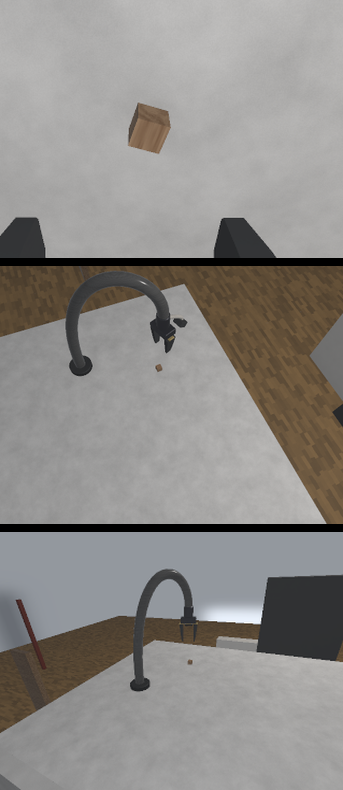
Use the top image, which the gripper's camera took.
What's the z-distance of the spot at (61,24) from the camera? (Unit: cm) The spot at (61,24) sits about 17.7 centimeters away.
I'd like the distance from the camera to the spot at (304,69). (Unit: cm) 20.7 centimeters or so.
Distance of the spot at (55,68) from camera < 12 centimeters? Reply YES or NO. NO.
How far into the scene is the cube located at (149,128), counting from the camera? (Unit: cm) I'd estimate 19.4 centimeters.
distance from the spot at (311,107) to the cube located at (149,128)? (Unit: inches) Estimated: 4.3 inches.
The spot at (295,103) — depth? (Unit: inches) Close to 8.6 inches.
